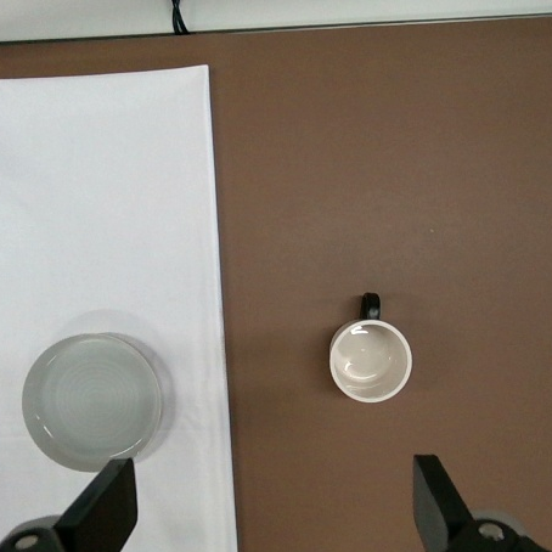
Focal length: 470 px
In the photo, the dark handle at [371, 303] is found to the right of the gripper.
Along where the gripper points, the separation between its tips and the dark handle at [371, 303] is 43.1cm.
